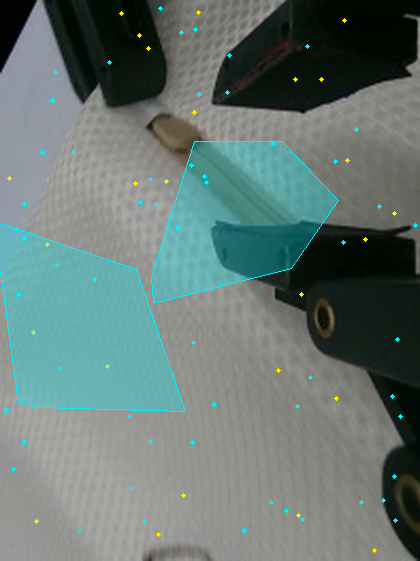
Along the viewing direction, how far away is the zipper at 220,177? ~0.132 meters
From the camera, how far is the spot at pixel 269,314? ~0.104 meters
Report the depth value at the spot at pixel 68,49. ~0.149 meters
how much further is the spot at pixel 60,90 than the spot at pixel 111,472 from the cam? ~0.079 meters
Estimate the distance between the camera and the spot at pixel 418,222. ~0.117 meters
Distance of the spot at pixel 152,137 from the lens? ~0.145 meters
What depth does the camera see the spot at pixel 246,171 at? ~0.131 meters
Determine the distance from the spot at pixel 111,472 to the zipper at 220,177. ~0.132 meters
